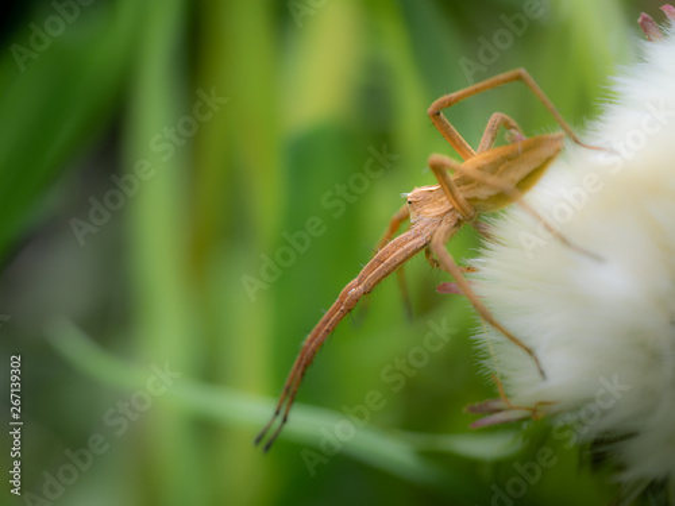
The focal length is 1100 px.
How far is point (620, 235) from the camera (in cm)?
6.2
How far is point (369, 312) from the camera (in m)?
0.098
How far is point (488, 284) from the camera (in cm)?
6.7
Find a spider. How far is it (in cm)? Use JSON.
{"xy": [446, 215], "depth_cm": 7.5}
